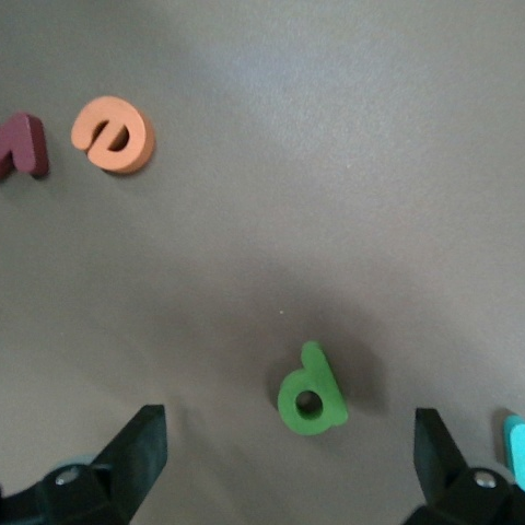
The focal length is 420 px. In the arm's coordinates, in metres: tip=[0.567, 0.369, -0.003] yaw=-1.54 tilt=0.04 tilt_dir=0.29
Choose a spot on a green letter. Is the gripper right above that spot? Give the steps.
Green letter: at (310, 394)
Going straight down, the gripper lands at: (294, 418)
Error right in the image ≈ 0.006 m
Error up in the image ≈ 0.009 m
Image right, in the arm's axes = (cos(yaw), sin(yaw)) = (cos(-1.54), sin(-1.54)) = (0.031, -1.000)
Image up, in the arm's axes = (-sin(yaw), cos(yaw)) = (1.000, 0.031)
Move = error right × image right + error up × image up = 0.006 × (0.031, -1.000) + 0.009 × (1.000, 0.031) = (0.009, -0.006) m
Target = tip + move = (0.567, 0.369) + (0.009, -0.006) = (0.576, 0.363) m
Length of the move = √(0.009² + (-0.006)²) = 0.011 m
Lined up (within 0.02 m)? 0.011 < 0.02, so yes
